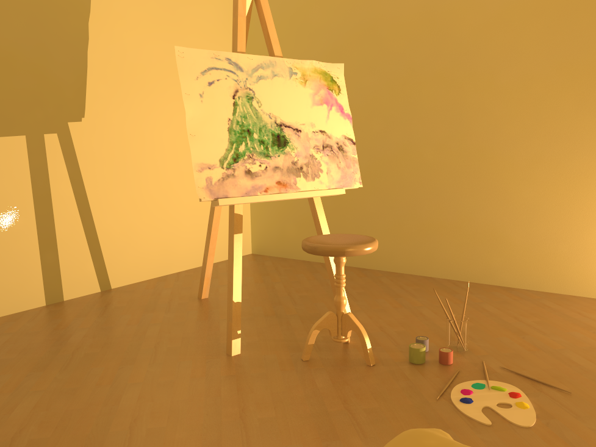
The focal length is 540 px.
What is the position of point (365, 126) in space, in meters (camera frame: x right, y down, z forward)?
(0.52, -0.75, 4.18)

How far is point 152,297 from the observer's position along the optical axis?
359 centimetres

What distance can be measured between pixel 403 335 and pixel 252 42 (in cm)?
306

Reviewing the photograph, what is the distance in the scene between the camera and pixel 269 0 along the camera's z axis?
4572 mm

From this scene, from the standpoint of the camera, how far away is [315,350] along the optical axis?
259cm

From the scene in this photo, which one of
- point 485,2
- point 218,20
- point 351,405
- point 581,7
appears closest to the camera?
point 351,405

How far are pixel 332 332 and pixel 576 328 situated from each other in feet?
4.41

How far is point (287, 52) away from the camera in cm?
453

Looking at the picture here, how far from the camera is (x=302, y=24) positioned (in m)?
4.41

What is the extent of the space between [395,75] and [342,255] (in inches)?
84.4

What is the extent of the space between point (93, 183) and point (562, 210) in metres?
3.08

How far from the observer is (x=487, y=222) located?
3713 millimetres

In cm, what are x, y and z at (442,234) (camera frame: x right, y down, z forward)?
(105, 8, 392)

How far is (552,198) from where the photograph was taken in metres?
3.45

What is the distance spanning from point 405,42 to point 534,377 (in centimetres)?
256

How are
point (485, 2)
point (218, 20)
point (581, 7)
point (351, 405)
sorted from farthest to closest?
point (218, 20) > point (485, 2) > point (581, 7) > point (351, 405)

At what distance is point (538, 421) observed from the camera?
1.90 meters

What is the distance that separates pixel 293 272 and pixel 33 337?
1944 millimetres

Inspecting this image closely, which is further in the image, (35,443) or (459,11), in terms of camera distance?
(459,11)

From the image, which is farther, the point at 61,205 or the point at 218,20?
the point at 218,20

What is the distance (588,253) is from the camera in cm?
337

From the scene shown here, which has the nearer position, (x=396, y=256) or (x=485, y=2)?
(x=485, y=2)

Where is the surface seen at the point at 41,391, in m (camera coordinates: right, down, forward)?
(-1.05, 0.69, 2.21)
